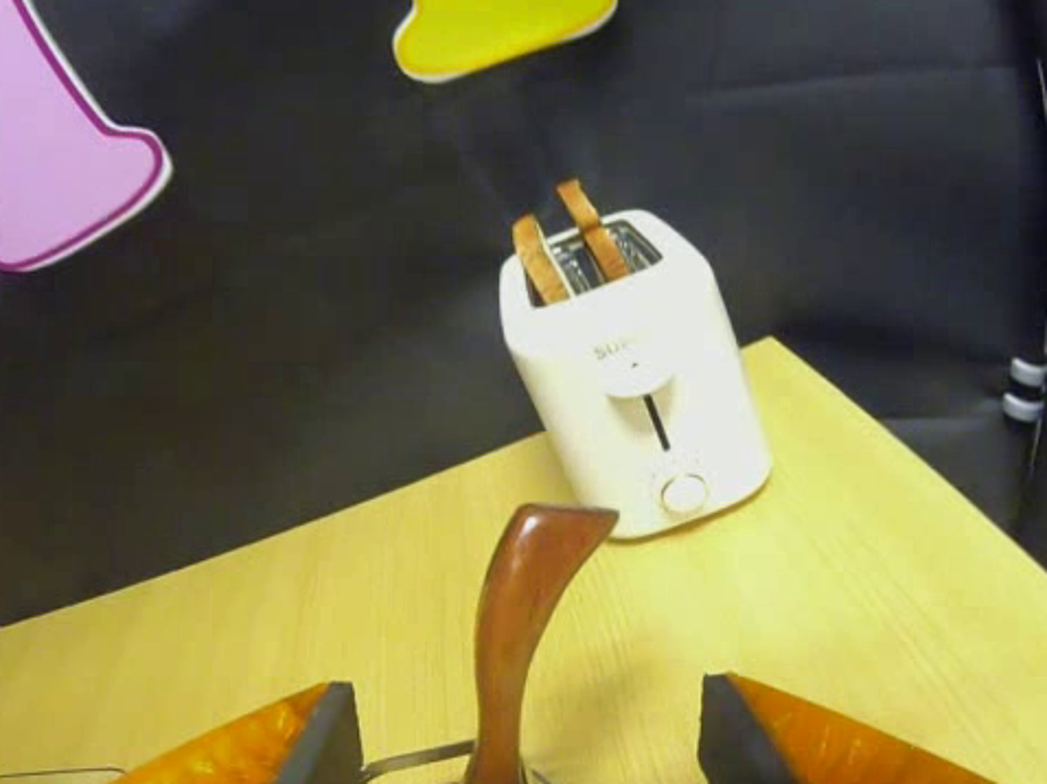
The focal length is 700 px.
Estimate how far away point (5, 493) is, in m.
0.514
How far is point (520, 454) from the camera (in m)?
0.592
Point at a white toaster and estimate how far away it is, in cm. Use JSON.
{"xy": [625, 349], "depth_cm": 35.9}
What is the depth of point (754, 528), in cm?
39.2
